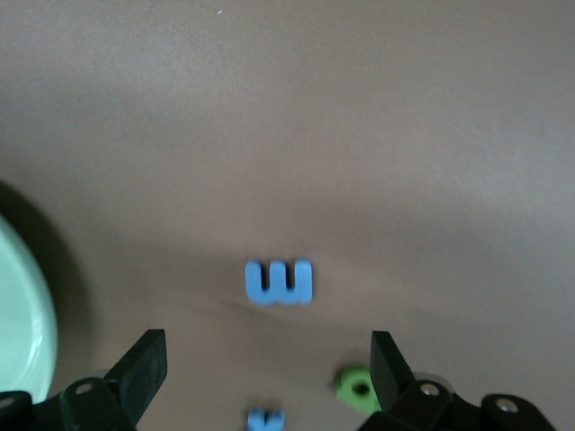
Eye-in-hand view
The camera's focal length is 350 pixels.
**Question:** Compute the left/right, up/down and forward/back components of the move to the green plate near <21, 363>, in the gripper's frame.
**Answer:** You'd move 15.2 cm left, 2.8 cm down and 4.1 cm forward.

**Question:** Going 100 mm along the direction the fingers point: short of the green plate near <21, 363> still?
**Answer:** no

